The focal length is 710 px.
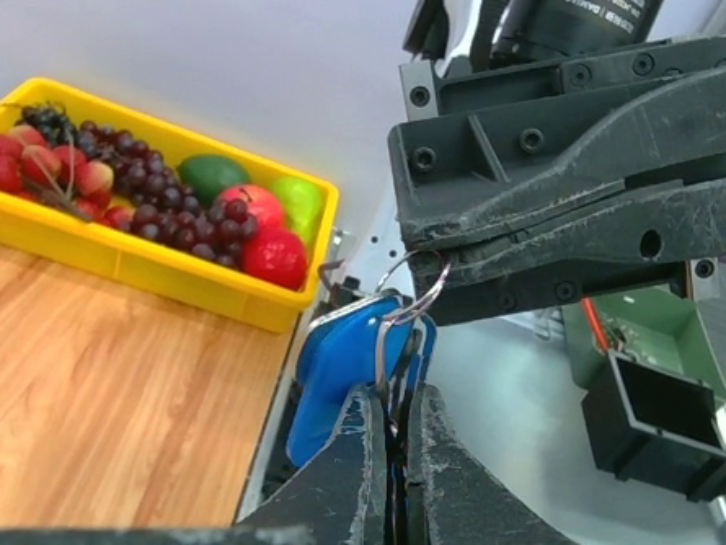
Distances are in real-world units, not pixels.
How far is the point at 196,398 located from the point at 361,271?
188 millimetres

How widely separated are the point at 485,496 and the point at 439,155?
0.125 meters

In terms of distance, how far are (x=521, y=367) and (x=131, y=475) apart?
0.466m

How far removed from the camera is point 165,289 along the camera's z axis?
704 millimetres

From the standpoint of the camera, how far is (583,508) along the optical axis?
2.231 ft

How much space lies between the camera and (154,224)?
27.66 inches

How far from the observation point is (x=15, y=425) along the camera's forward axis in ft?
1.787

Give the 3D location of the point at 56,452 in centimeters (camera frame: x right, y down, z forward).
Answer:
(-23.1, 13.7, 53.7)

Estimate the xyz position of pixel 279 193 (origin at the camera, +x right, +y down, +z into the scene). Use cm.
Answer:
(-9.7, -9.2, 84.5)

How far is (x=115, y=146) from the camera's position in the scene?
808 millimetres

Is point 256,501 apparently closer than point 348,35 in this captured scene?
Yes

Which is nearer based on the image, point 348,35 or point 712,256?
point 712,256

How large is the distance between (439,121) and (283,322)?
1.775ft

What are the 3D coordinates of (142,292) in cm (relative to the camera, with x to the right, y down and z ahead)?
(-21.7, 2.1, 71.0)

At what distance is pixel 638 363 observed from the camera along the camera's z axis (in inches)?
30.23

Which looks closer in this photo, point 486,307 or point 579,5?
point 486,307

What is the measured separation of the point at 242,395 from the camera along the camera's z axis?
2.121ft

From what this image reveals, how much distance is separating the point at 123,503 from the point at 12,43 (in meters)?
0.580

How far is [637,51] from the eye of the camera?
0.639 ft

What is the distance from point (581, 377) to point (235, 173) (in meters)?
0.475

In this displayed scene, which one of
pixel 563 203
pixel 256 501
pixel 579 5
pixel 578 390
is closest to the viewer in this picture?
pixel 563 203

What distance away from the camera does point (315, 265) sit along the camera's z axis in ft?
2.453

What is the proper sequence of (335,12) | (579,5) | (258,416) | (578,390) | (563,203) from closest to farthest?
(563,203)
(579,5)
(258,416)
(335,12)
(578,390)
